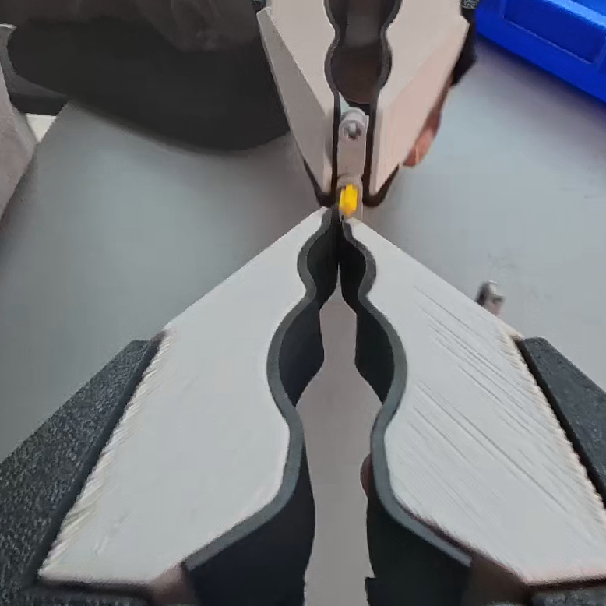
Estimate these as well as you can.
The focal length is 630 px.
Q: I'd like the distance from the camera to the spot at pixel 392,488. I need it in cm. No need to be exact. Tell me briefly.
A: Its depth is about 7 centimetres.
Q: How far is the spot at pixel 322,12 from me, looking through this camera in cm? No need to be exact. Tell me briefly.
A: Maybe 19 centimetres.
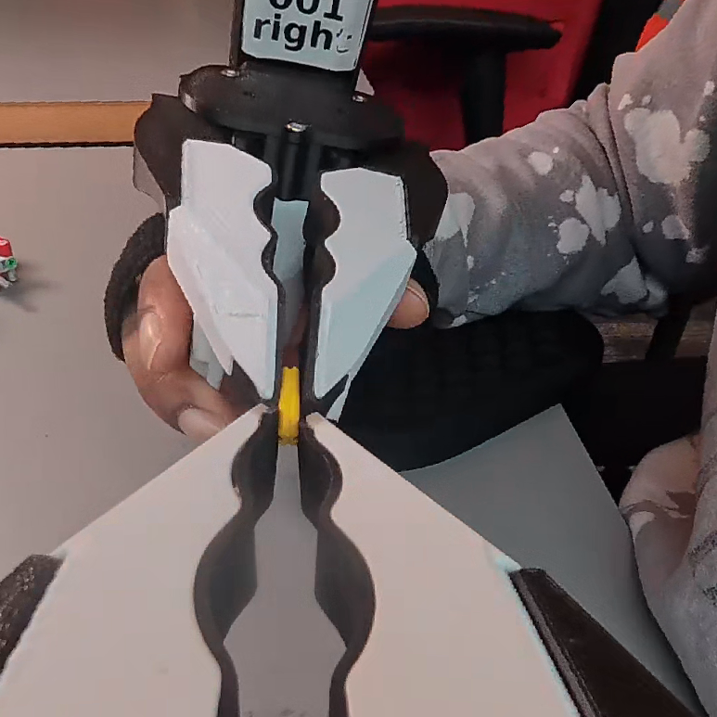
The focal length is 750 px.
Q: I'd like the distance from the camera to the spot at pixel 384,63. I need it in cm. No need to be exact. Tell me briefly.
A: Its depth is about 101 centimetres.
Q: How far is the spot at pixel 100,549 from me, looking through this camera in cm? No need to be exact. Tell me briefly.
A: Maybe 9 centimetres.
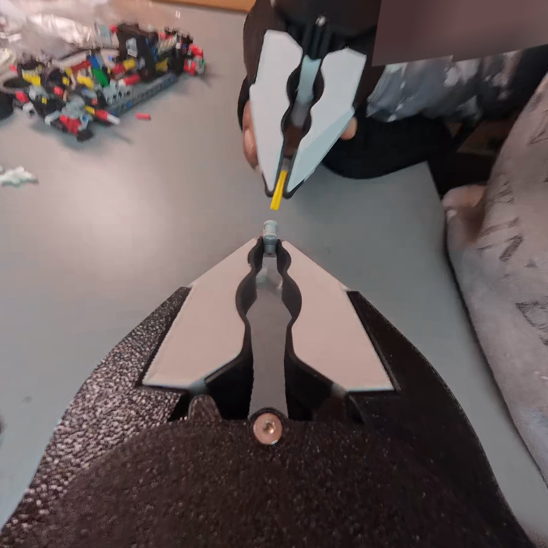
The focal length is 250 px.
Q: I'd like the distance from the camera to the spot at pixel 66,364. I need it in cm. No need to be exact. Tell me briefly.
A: Its depth is about 16 centimetres.
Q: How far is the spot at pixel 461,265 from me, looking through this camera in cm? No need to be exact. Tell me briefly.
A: Maybe 21 centimetres.
